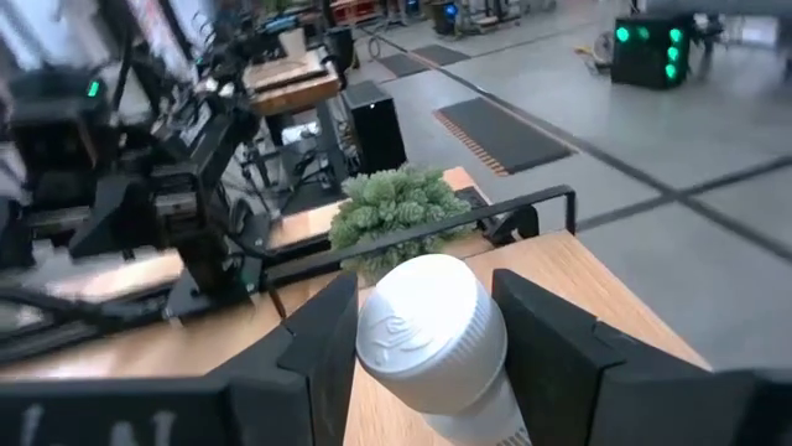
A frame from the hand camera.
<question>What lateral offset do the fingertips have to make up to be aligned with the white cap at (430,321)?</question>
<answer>The lateral offset of the white cap at (430,321) from the gripper fingertips is 0.3 cm left.</answer>
